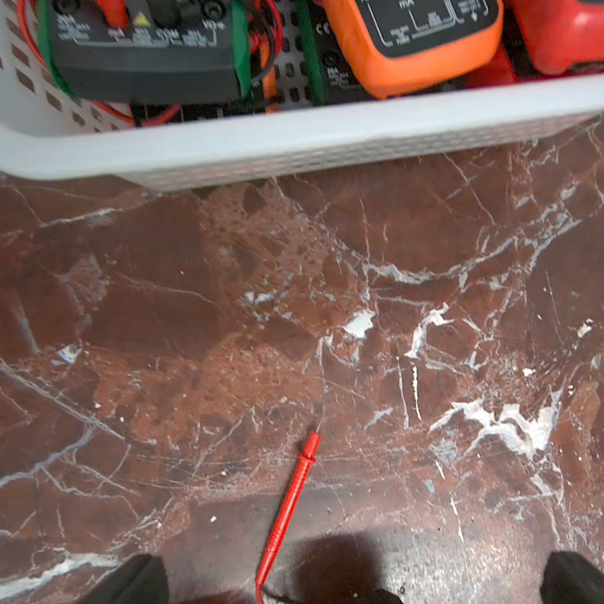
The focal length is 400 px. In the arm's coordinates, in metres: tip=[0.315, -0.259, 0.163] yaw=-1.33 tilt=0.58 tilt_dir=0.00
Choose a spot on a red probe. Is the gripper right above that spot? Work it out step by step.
Red probe: pixel (307, 458)
Spot straight below the gripper: (316, 463)
Gap right in the image ≈ -0.005 m
Gap up in the image ≈ 0.003 m
Image right, in the arm's axes = (cos(yaw), sin(yaw)) = (cos(-1.33), sin(-1.33)) = (0.238, -0.971)
Image up, in the arm's axes = (-sin(yaw), cos(yaw)) = (0.971, 0.238)
Move = gap right × image right + gap up × image up = -0.005 × (0.238, -0.971) + 0.003 × (0.971, 0.238) = (0.002, 0.006) m
Goal = tip + move = (0.315, -0.259) + (0.002, 0.006) = (0.317, -0.253) m
Distance to move = √(0.002² + 0.006²) = 0.006 m
Lined up (within 0.02 m)? 0.006 < 0.02, so yes
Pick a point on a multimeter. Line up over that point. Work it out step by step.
Multimeter: pixel (412, 45)
Spot straight below the gripper: (316, 463)
Gap right in the image ≈ 0.038 m
Gap up in the image ≈ 0.187 m
Image right, in the arm's axes = (cos(yaw), sin(yaw)) = (cos(-1.33), sin(-1.33)) = (0.238, -0.971)
Image up, in the arm's axes = (-sin(yaw), cos(yaw)) = (0.971, 0.238)
Move = gap right × image right + gap up × image up = 0.038 × (0.238, -0.971) + 0.187 × (0.971, 0.238) = (0.191, 0.008) m
Goal = tip + move = (0.315, -0.259) + (0.191, 0.008) = (0.506, -0.251) m
Distance to move = √(0.191² + 0.008²) = 0.191 m
Lined up to begin with (within 0.02 m)? 0.191 ≥ 0.02, so no
